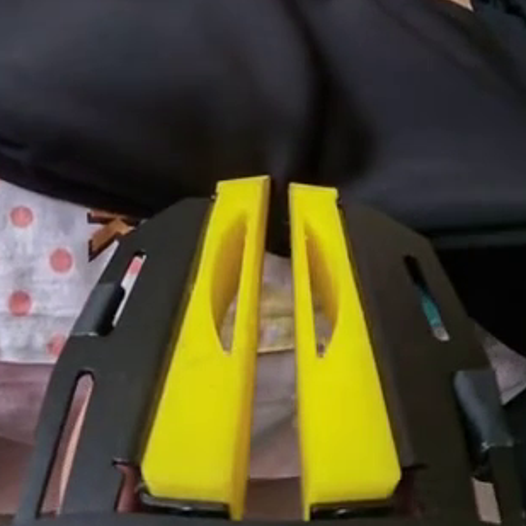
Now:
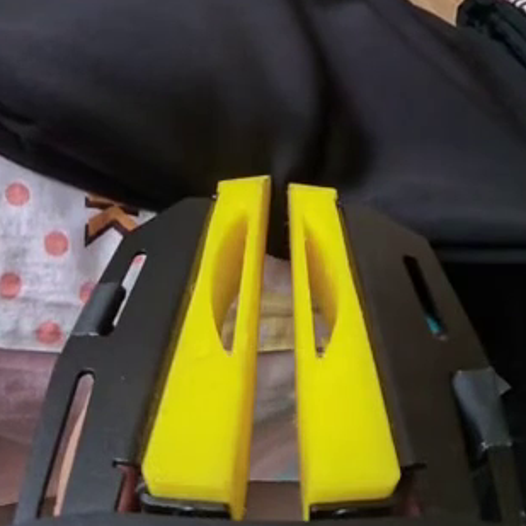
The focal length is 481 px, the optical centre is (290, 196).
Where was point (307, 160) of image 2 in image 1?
[304, 158]
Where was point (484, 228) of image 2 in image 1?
[491, 213]
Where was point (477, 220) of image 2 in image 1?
[483, 205]
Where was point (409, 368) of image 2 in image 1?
on the gripper
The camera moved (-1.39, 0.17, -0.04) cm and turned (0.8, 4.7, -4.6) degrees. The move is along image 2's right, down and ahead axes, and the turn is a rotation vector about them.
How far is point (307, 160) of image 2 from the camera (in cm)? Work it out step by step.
Same point in image 1: (304, 158)
Lens distortion: small
Corrected for the turn = (304, 158) rotated by (-0.8, -4.7, 4.6) degrees = (267, 164)
Shift in x = 267 − 307 = -40 px
Pixels from centre = 267 − 290 = -23 px
Depth = (focal length × move right − pixels from centre × move ahead) ÷ shift = (481 × (-1.39) − (-23) × (-0.04)) ÷ (-40) = (-668.59 − 0.92) ÷ (-40) = -669.51 ÷ (-40) = 16.7 cm
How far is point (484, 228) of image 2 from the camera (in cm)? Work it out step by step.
Same point in image 1: (491, 213)
Lens distortion: too large to triangulate
Depth ≈ 16.6 cm
